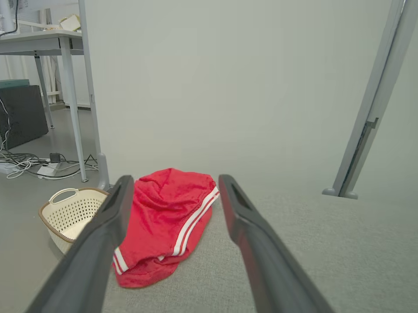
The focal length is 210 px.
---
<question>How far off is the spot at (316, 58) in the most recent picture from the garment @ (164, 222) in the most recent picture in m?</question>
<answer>My estimate is 0.679 m.</answer>
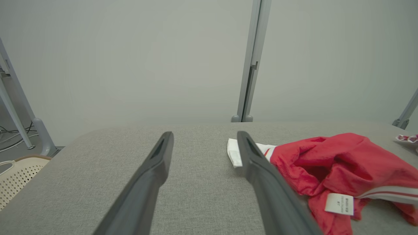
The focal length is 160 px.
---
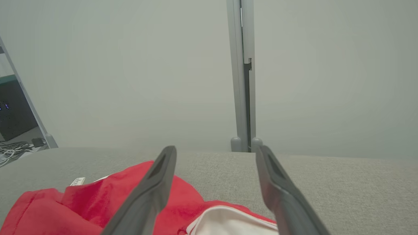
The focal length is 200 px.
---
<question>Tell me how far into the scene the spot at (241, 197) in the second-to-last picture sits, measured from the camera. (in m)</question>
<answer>The camera is 0.255 m from the spot at (241, 197) in the second-to-last picture.</answer>
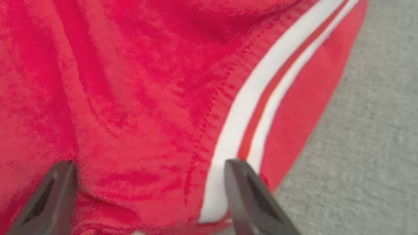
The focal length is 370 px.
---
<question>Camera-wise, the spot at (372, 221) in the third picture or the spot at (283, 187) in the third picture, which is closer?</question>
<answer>The spot at (283, 187) in the third picture is the nearer one.</answer>
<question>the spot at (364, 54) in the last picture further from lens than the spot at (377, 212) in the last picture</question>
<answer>yes</answer>
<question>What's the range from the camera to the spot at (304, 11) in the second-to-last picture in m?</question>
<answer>Estimated at 0.514 m.</answer>
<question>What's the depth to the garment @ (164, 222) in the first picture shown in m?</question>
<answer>About 0.316 m from the camera.</answer>
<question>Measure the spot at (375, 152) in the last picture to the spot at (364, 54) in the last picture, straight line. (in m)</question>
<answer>They're about 0.048 m apart.</answer>
